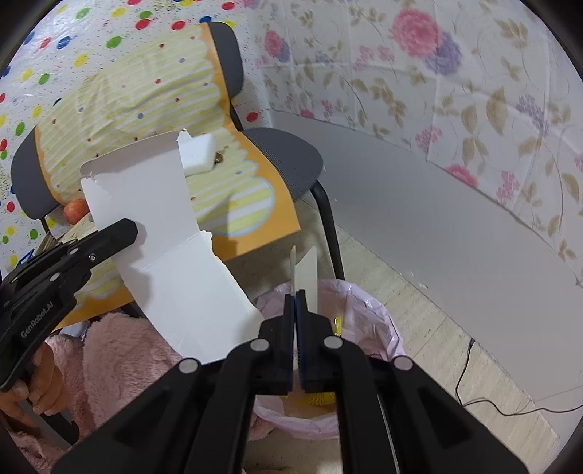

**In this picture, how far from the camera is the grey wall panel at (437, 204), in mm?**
approx. 423 millimeters

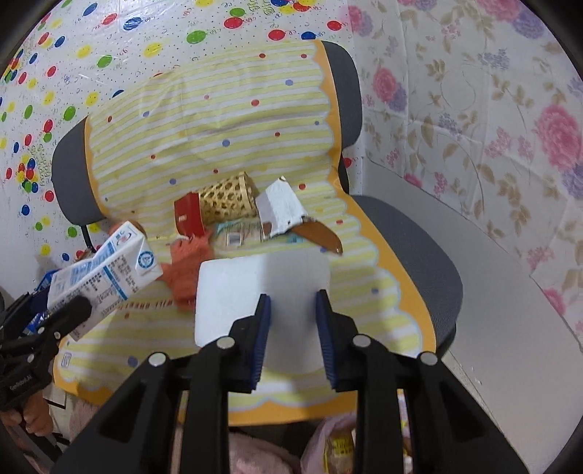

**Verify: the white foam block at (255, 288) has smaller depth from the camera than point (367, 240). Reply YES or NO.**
YES

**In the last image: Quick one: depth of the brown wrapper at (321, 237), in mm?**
approx. 333 millimeters

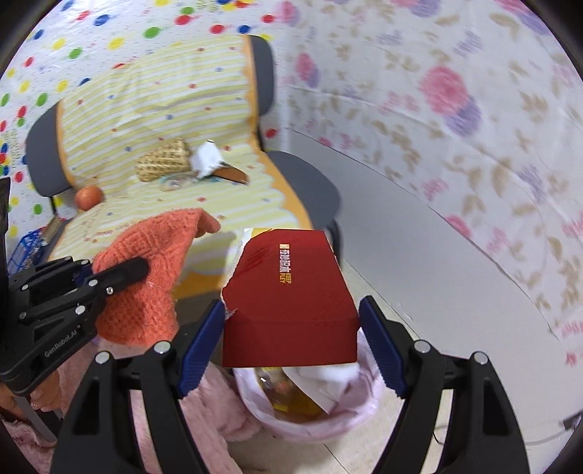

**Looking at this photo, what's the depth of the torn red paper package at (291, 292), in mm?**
approx. 131 millimeters

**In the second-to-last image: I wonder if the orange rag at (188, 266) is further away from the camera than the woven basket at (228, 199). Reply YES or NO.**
NO

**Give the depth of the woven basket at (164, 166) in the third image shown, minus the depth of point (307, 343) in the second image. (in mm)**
326 millimeters

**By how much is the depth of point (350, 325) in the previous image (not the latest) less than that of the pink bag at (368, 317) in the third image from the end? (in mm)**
275 millimeters

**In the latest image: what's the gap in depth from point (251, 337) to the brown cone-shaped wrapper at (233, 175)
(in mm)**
approx. 332 millimeters

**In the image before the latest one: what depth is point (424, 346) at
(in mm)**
approx. 186 millimeters

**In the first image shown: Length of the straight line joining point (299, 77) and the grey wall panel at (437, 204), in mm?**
approx. 526 millimeters

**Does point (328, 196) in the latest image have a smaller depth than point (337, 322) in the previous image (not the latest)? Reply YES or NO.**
NO

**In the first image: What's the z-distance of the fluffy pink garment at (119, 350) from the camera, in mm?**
approx. 176 millimeters

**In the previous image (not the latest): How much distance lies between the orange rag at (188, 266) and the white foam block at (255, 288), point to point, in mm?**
approx. 212 millimeters

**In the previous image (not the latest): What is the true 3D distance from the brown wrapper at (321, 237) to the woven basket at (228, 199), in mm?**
approx. 174 millimeters

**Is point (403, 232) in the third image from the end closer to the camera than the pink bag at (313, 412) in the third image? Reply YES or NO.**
NO

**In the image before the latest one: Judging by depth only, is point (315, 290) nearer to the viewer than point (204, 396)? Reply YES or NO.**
NO

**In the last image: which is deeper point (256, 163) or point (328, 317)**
point (256, 163)

